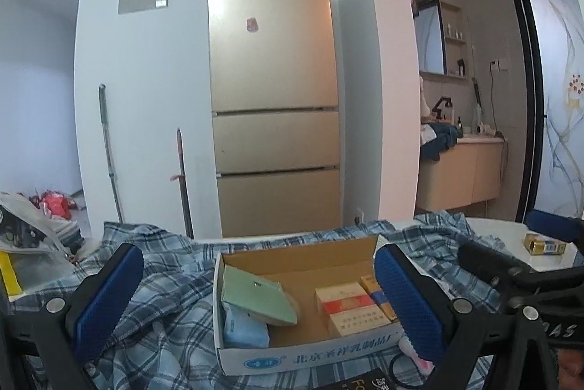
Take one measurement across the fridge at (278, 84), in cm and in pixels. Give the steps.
Real span ~ 51.5 cm
Opposite edges: (210, 88), (337, 81)
Apparent span = sqrt((337 - 210)**2 + (88 - 81)**2) = 127 px
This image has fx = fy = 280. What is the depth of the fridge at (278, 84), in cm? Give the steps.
Distance from the camera = focal length * real span / apparent span = 280 * 51.5 / 127 = 113.5 cm
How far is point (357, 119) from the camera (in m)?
1.498
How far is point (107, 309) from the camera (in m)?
0.073
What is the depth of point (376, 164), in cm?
131.7
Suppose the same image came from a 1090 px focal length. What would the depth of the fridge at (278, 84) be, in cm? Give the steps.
Distance from the camera = focal length * real span / apparent span = 1090 * 51.5 / 127 = 442.0 cm
